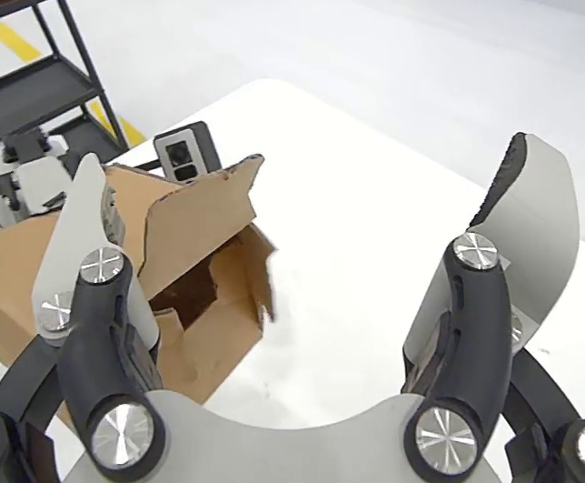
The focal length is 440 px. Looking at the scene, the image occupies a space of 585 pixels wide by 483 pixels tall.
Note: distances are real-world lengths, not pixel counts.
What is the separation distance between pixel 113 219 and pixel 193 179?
8.12 inches

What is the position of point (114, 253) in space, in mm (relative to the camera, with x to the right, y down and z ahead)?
(-39, 3, 98)

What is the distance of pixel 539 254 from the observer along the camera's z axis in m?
0.085

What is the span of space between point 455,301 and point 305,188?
505 mm

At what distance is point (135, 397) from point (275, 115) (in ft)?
2.076

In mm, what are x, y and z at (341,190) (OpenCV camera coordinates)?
(53, -62, 573)

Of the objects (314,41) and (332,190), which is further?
(314,41)

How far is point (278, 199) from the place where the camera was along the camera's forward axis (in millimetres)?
572

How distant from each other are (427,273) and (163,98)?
162.9 cm

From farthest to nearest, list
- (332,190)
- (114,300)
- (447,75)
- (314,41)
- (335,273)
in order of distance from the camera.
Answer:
(314,41), (447,75), (332,190), (335,273), (114,300)

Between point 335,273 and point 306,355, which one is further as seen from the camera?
point 335,273

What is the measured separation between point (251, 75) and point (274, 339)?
1.631m

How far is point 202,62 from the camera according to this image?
1.956 meters

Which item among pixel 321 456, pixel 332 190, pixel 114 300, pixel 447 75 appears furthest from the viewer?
pixel 447 75

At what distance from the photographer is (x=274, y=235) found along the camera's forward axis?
1.774 feet

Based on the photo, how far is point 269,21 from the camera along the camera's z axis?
7.037 feet

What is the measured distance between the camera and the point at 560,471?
7.4 centimetres

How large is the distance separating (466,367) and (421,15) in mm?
2386

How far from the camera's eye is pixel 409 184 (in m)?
0.566

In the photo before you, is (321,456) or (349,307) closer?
(321,456)

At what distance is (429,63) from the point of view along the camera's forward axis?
1.822 meters

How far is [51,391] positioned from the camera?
0.092 m

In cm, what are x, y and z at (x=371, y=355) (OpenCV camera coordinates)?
(7.0, 10.8, 44.9)
